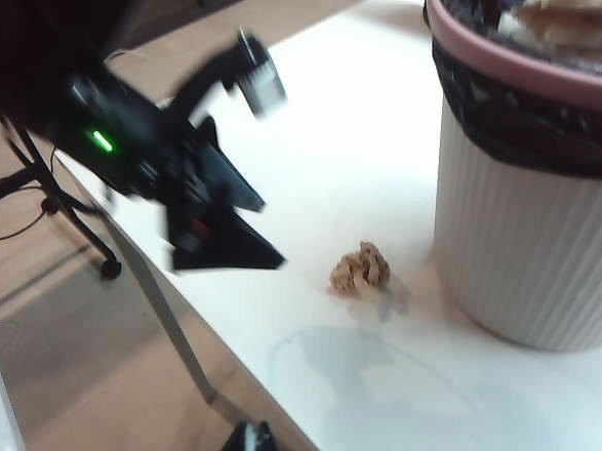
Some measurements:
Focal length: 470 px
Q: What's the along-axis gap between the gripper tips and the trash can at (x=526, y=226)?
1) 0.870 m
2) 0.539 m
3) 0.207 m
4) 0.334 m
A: 3) 0.207 m
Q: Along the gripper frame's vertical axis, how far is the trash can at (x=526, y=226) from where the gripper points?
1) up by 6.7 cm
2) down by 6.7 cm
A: 2) down by 6.7 cm
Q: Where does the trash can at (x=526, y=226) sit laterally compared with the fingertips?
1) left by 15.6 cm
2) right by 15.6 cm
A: 2) right by 15.6 cm
